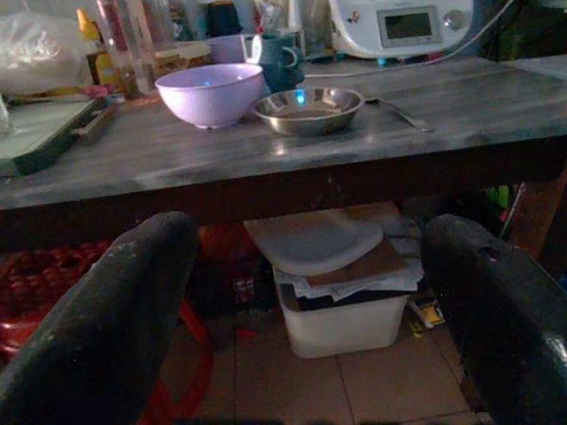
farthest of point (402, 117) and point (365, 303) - Point (365, 303).
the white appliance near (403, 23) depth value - 69.9 cm.
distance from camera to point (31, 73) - 60.7 cm.
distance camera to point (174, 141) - 43.8 cm.
